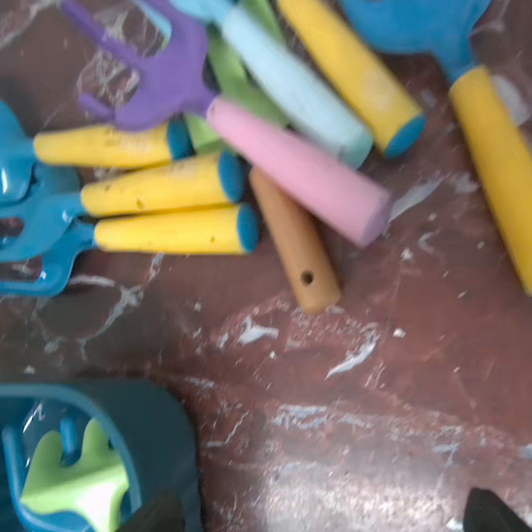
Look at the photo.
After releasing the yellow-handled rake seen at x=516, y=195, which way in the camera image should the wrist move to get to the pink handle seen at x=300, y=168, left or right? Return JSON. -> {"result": "left"}
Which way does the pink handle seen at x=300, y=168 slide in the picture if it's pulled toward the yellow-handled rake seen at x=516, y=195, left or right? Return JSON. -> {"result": "right"}
